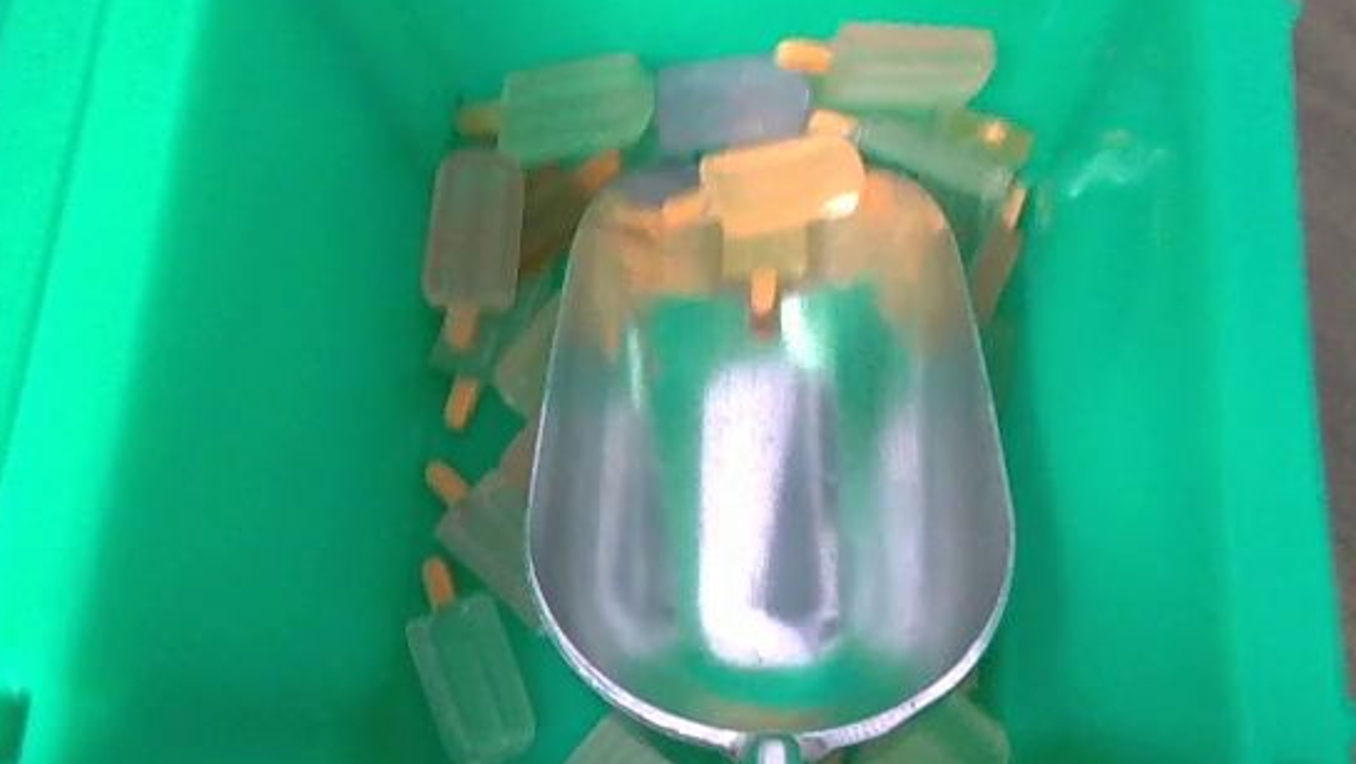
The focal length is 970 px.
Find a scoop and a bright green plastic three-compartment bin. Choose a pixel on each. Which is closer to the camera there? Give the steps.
Scoop: pixel (772, 526), depth ≈ 11.8 cm
Bright green plastic three-compartment bin: pixel (157, 207), depth ≈ 9.5 cm
Depths: 9.5 < 11.8
Closer to the camera: bright green plastic three-compartment bin
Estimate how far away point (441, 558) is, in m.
0.16
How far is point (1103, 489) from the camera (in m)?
0.12
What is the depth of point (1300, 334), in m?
0.10
